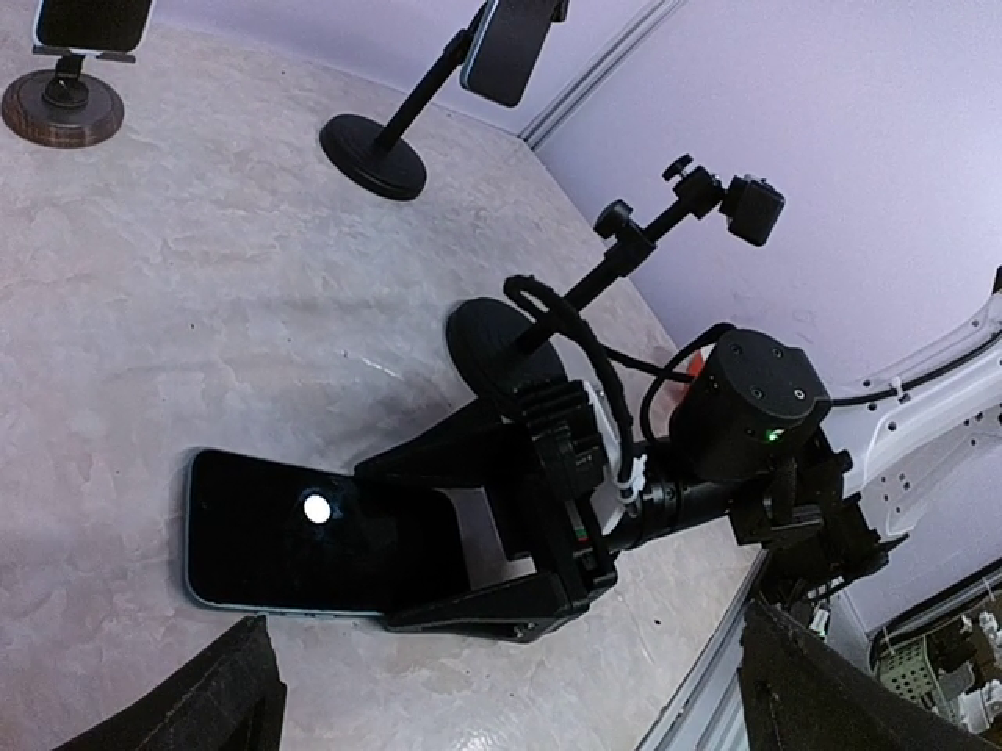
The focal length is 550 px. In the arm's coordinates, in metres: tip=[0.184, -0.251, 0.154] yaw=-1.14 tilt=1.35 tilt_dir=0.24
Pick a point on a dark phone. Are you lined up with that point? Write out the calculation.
Dark phone: pixel (82, 24)
Going straight down, the gripper lands at: (263, 725)
Error right in the image ≈ -0.252 m
Error up in the image ≈ 0.253 m
Image right, in the arm's axes = (cos(yaw), sin(yaw)) = (cos(-1.14), sin(-1.14)) = (0.418, -0.909)
Image up, in the arm's axes = (-sin(yaw), cos(yaw)) = (0.909, 0.418)
Move = error right * image right + error up * image up = -0.252 * (0.418, -0.909) + 0.253 * (0.909, 0.418) = (0.125, 0.335) m
Goal = tip + move = (0.184, -0.251) + (0.125, 0.335) = (0.309, 0.084) m
Length of the move = sqrt(0.125^2 + 0.335^2) = 0.358 m
Lined up (within 0.02 m)? 0.358 >= 0.02, so no
